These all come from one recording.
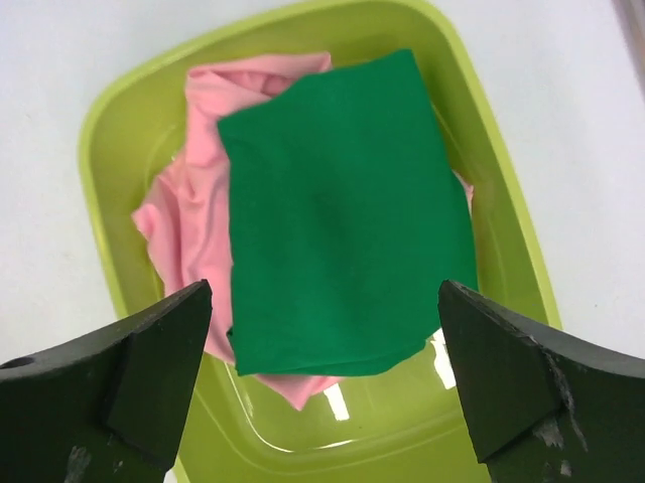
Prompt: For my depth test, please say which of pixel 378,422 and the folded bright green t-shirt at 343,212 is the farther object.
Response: pixel 378,422

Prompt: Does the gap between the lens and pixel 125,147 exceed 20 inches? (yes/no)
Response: No

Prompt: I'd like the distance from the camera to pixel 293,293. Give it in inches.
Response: 11.4

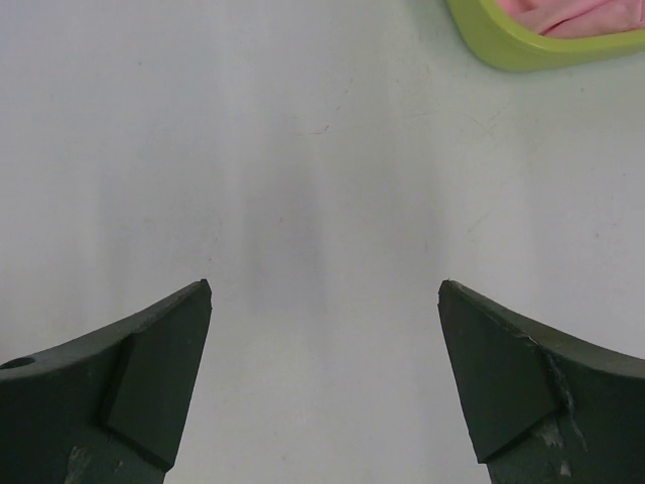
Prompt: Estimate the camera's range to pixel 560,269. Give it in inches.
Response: 12.7

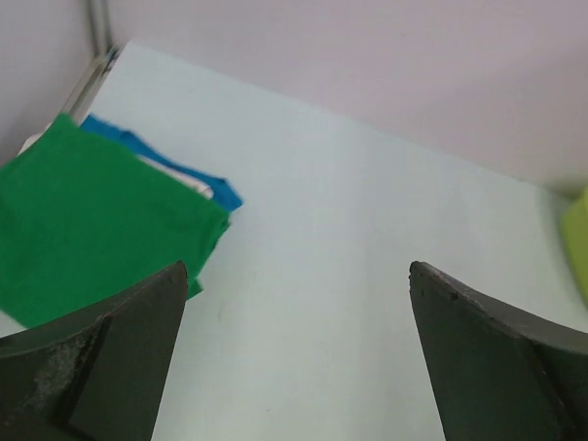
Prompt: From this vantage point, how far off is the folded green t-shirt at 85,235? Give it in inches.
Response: 15.4

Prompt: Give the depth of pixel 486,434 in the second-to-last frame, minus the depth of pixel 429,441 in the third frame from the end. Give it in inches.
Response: -8.4

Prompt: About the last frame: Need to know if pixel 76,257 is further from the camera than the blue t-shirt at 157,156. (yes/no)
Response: No

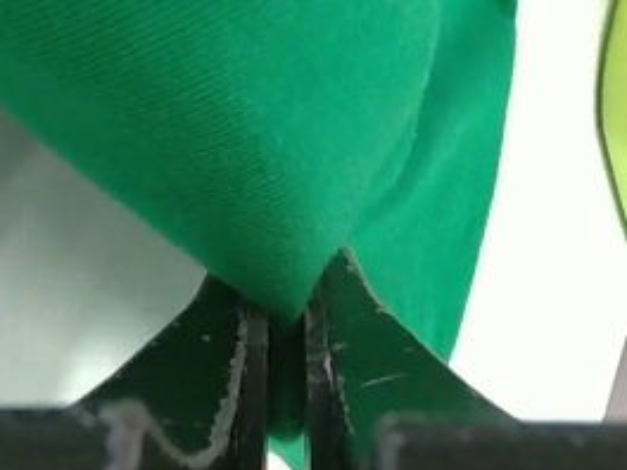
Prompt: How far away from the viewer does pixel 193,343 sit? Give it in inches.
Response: 3.8

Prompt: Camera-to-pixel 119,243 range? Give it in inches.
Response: 7.1

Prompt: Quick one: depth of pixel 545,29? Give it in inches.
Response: 14.8

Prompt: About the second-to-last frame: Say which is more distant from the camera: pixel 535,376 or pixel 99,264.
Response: pixel 99,264

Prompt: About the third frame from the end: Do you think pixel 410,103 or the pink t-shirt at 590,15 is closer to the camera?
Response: pink t-shirt at 590,15

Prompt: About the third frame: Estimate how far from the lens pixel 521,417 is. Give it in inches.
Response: 2.9

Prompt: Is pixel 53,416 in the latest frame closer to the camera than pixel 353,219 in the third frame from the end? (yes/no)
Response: Yes

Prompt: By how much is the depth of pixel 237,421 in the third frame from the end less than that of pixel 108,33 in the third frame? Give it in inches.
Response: 10.9

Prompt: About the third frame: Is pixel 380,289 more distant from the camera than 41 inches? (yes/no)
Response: No

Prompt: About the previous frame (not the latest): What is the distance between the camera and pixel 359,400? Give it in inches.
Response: 18.0

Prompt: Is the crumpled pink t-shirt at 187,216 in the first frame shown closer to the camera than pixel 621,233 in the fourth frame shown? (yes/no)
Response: Yes

